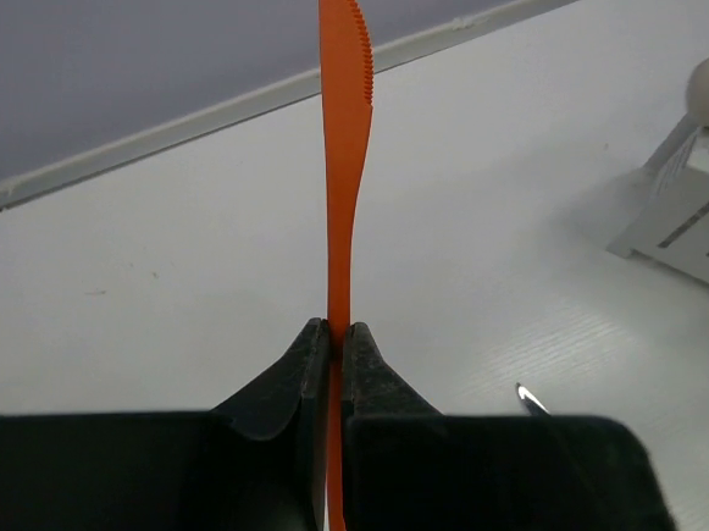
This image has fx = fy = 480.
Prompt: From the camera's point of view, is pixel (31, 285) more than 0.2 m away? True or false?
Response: true

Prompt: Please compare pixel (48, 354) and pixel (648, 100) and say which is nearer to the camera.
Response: pixel (48, 354)

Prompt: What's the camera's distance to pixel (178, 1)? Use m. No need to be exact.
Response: 0.43

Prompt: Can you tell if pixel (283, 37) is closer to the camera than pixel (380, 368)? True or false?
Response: false

